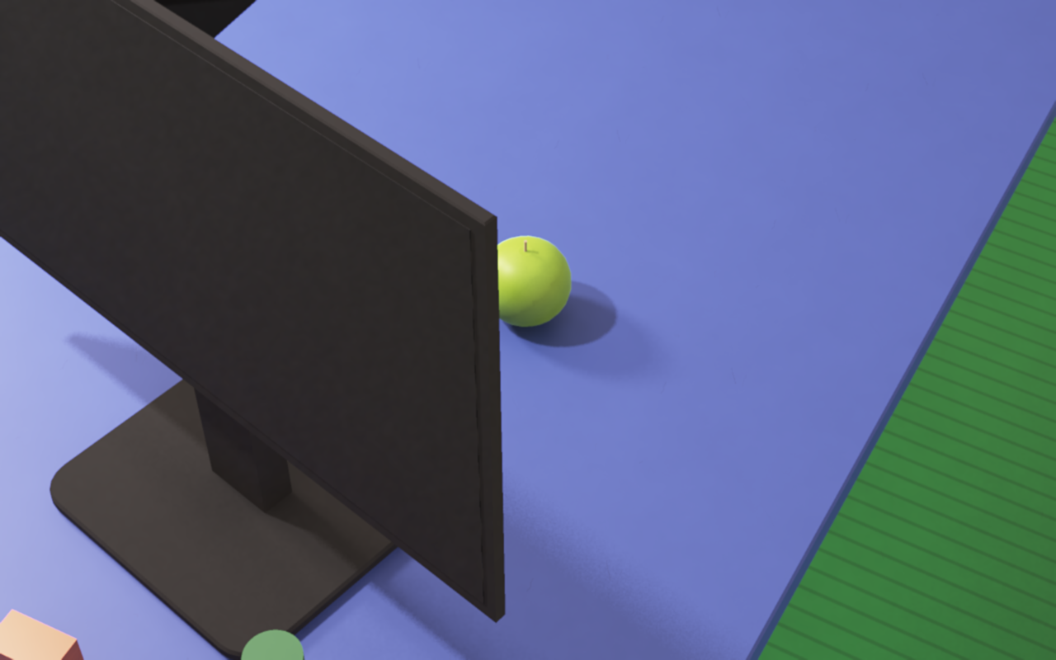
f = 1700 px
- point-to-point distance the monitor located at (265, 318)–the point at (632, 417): 0.36m
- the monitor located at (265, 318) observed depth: 0.96m
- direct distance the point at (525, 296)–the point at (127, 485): 0.31m
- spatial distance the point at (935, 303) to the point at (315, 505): 0.50m
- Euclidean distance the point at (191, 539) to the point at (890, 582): 1.26m
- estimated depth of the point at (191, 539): 1.15m
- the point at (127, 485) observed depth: 1.18m
